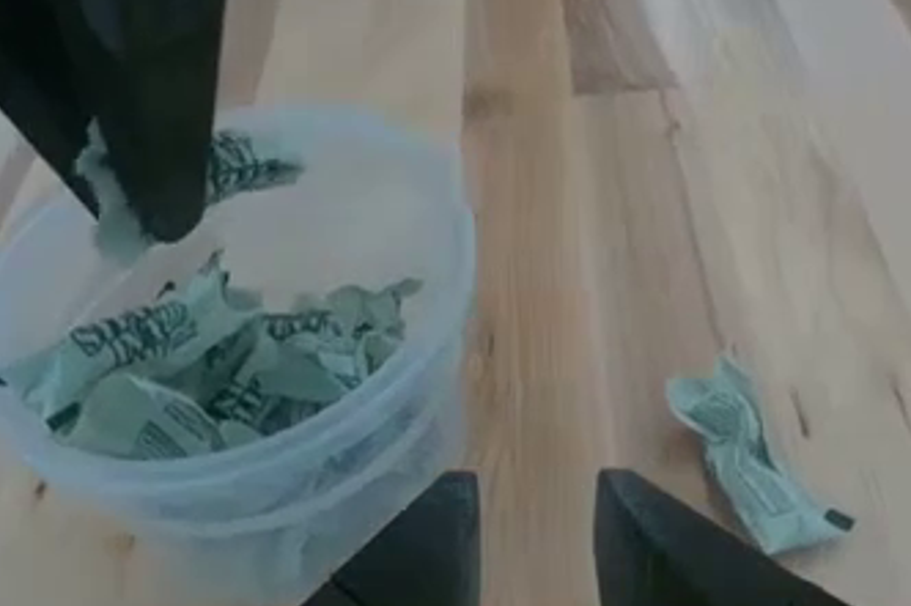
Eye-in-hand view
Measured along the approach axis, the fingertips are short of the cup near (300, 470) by 4.0 cm.
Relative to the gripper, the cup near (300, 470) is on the left.
